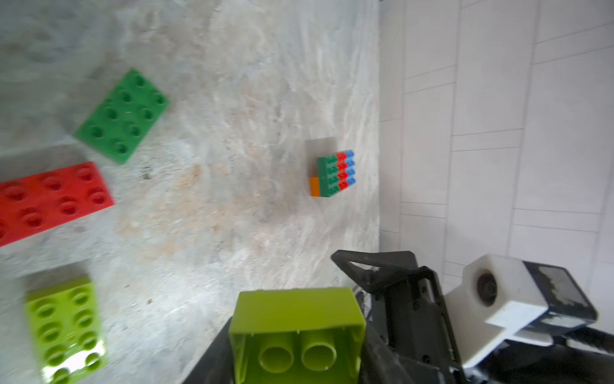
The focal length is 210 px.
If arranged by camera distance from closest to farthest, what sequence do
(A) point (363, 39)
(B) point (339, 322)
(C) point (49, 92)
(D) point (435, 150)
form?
1. (B) point (339, 322)
2. (C) point (49, 92)
3. (A) point (363, 39)
4. (D) point (435, 150)

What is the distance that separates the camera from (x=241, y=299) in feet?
0.263

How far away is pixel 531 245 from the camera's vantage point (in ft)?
1.673

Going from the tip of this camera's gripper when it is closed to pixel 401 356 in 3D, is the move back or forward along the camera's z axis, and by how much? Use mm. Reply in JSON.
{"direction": "forward", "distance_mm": 74}

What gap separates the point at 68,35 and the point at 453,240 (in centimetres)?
78.0

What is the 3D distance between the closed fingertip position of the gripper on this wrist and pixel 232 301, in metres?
0.200

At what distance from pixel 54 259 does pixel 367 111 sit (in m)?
0.580

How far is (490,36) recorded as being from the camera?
1.570ft

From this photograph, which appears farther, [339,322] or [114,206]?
[114,206]

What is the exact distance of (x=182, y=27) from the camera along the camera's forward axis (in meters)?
0.204

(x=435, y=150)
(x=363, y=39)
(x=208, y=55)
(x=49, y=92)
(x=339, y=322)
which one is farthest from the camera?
(x=435, y=150)

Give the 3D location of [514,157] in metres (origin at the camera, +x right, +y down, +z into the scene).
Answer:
(0.502, -0.095, 0.497)

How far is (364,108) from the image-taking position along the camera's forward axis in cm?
52.8

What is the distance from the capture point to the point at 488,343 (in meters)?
0.152

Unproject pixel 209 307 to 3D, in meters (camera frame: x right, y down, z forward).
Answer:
(-0.100, 0.112, 0.242)

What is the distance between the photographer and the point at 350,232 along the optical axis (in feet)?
1.666

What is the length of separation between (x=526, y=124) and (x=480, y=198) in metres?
0.176

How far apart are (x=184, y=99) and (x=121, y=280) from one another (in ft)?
0.531

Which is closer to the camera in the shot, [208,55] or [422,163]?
[208,55]

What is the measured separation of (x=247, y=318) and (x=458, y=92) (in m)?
0.684

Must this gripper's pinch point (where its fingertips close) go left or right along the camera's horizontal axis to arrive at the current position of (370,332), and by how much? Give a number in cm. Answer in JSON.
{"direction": "right", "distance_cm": 2.7}

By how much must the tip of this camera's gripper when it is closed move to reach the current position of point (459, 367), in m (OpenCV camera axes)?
(0.116, 0.061, 0.059)

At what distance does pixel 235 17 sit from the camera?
0.245 m

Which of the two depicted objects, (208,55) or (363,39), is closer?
(208,55)

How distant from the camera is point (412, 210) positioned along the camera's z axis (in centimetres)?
65.3

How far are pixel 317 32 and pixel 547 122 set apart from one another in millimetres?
520

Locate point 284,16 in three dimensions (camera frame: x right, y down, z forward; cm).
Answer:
(-1.9, -24.4, 30.3)
